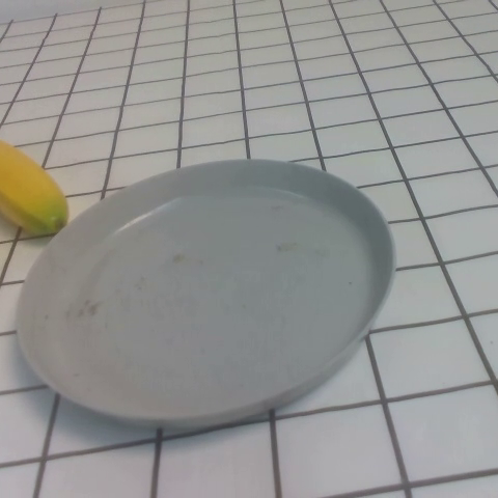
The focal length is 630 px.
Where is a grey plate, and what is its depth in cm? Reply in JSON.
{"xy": [210, 285], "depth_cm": 34.1}
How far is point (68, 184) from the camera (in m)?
0.438
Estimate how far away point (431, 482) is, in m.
0.249
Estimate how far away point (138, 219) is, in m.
0.389
